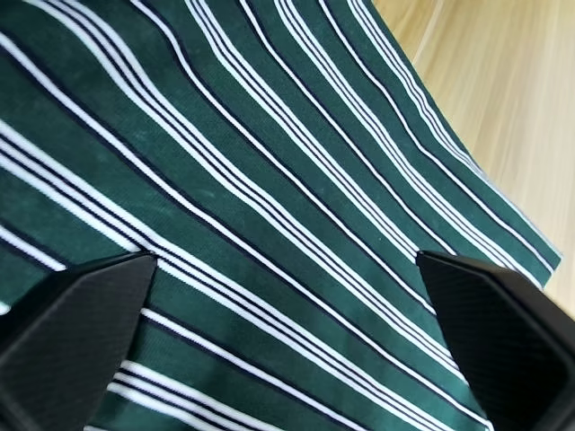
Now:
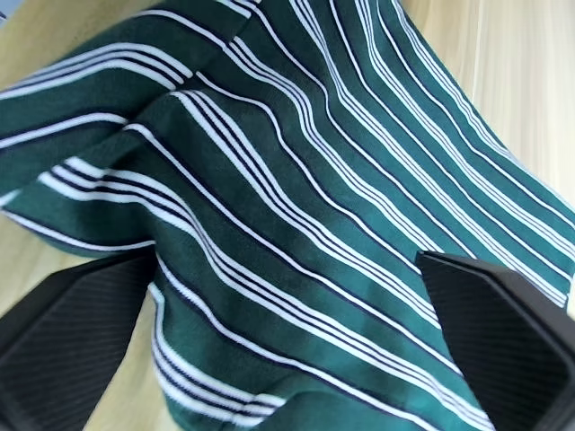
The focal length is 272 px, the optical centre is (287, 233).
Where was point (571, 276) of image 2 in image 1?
hidden
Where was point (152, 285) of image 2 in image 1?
out of view
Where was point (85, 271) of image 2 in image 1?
on the gripper
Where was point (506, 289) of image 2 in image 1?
on the gripper
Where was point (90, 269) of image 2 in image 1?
on the gripper
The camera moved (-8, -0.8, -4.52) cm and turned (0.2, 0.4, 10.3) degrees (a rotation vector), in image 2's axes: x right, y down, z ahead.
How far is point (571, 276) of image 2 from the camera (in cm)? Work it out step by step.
In image 1: hidden, so can't triangulate
Depth ≈ 22.9 cm
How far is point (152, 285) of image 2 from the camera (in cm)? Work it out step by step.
In image 1: out of view, so can't triangulate
Depth ≈ 9.6 cm
